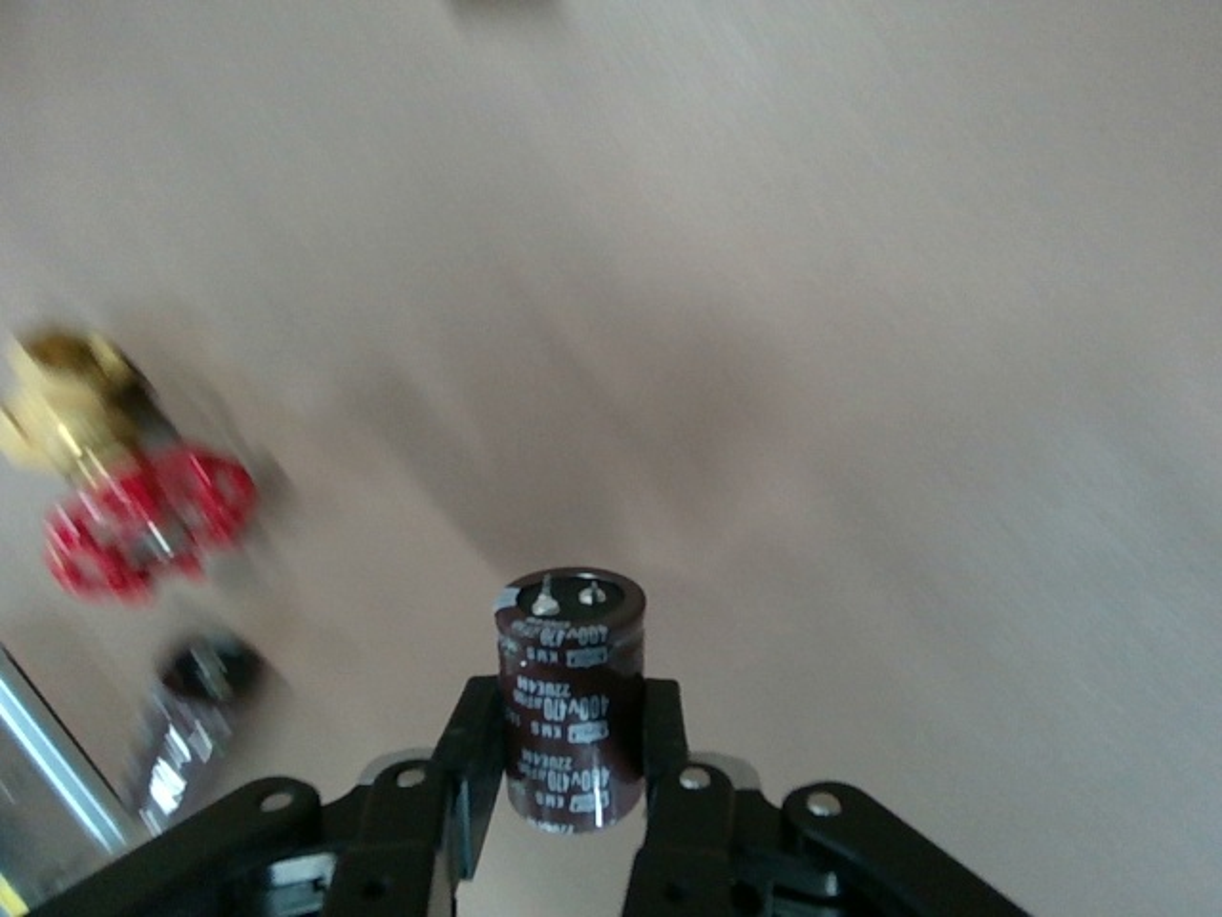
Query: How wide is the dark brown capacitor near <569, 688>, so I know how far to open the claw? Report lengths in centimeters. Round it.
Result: 3
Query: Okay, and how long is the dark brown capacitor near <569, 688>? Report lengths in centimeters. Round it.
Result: 5
